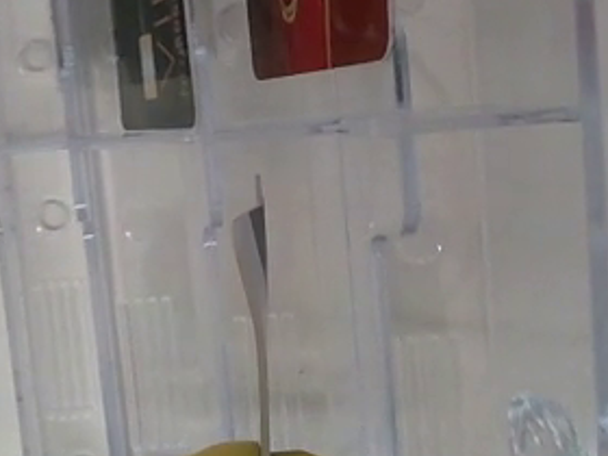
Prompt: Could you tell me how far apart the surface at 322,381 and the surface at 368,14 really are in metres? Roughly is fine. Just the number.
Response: 0.11

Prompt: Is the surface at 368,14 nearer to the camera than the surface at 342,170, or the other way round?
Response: surface at 368,14

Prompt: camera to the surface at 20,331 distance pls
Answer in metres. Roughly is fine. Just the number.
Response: 0.20

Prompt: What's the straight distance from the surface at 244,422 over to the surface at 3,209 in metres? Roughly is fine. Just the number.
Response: 0.08

